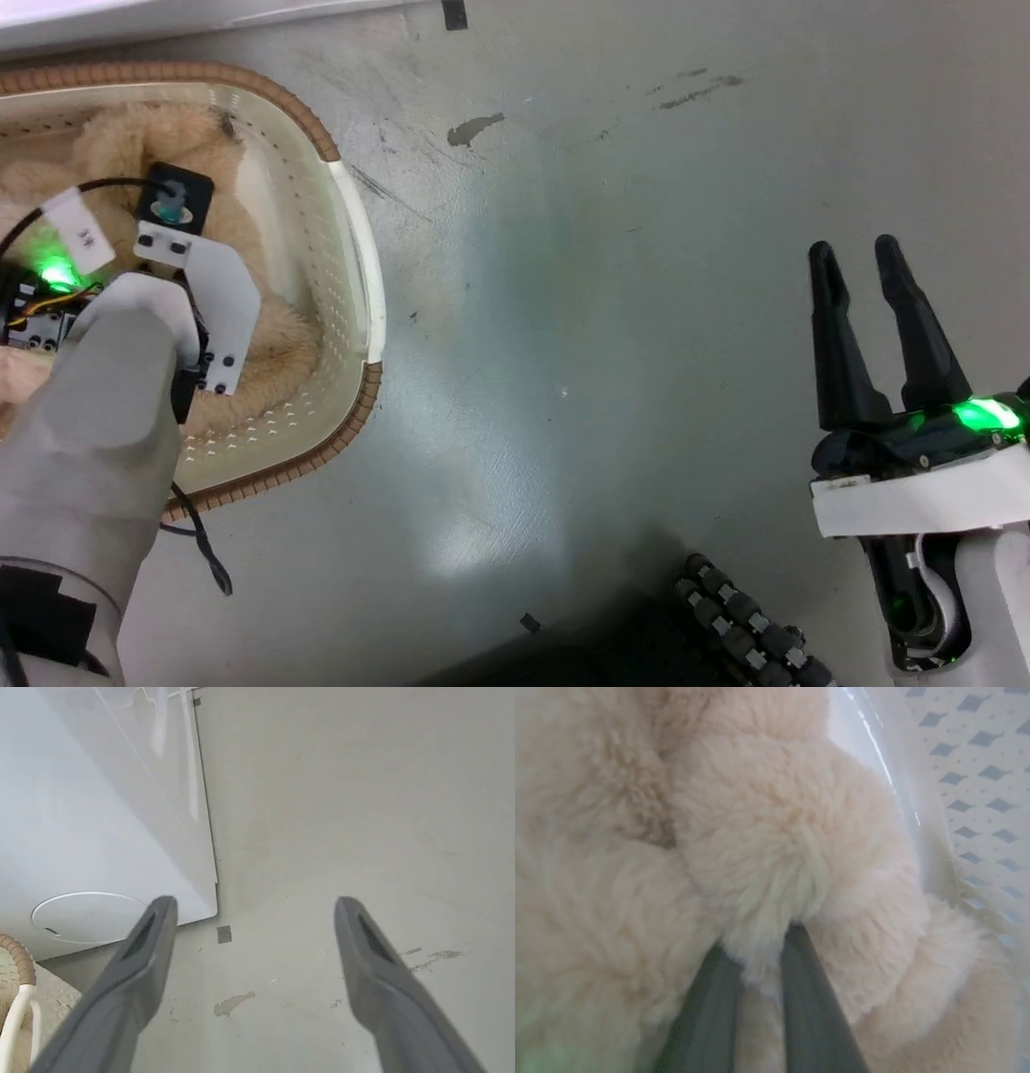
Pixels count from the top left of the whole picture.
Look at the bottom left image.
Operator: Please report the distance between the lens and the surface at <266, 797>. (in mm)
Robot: 539 millimeters or so.
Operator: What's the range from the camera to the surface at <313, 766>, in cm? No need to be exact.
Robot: 55 centimeters or so.
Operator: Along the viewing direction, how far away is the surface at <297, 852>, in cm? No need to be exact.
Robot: About 48 centimeters from the camera.
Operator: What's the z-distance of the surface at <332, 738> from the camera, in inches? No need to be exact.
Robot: It's about 22 inches away.
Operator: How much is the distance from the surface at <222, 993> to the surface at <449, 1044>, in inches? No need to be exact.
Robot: About 14 inches.
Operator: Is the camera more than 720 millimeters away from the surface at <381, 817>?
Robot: no
